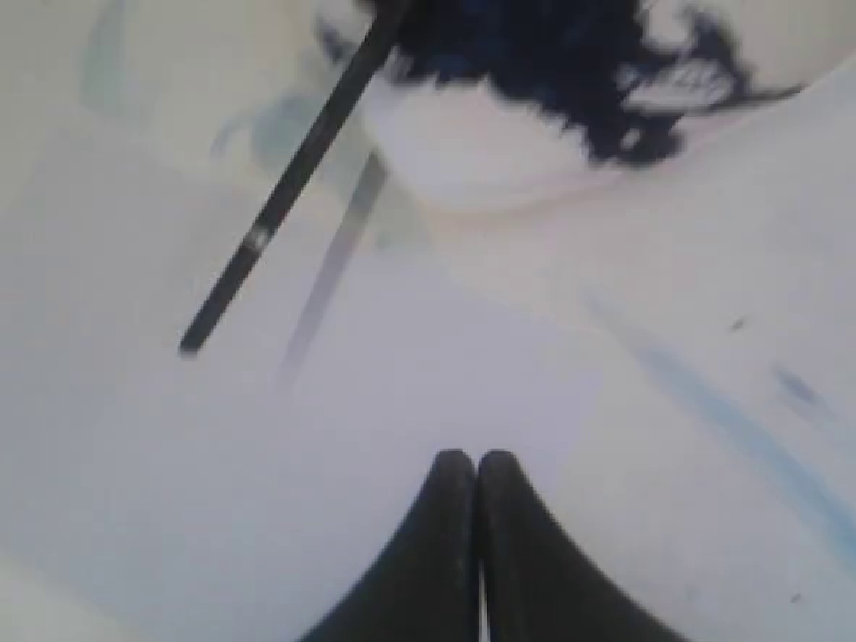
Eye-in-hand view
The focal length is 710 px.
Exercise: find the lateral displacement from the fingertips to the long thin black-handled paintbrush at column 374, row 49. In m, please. left by 0.040
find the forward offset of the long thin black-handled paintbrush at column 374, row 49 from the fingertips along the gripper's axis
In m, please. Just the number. 0.266
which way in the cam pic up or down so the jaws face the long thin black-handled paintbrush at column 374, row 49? up
